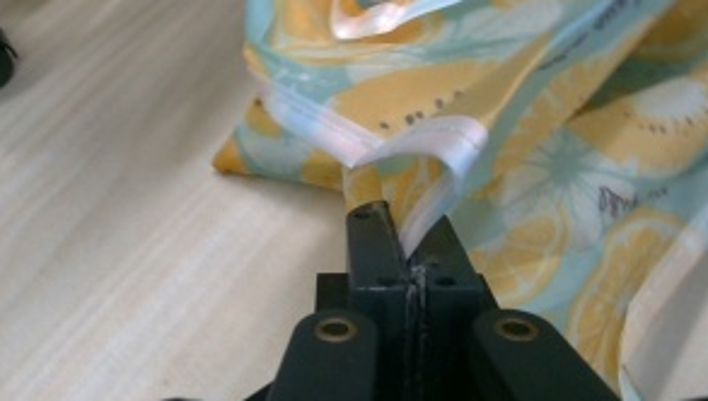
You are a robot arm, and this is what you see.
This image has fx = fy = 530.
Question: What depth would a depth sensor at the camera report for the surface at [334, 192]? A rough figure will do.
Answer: 226 millimeters

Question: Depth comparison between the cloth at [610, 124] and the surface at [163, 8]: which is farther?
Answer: The surface at [163, 8]

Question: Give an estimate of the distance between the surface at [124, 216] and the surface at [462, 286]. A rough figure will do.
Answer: 172 millimeters

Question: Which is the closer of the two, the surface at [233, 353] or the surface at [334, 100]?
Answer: The surface at [334, 100]

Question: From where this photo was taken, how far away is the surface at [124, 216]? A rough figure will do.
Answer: 213 millimeters

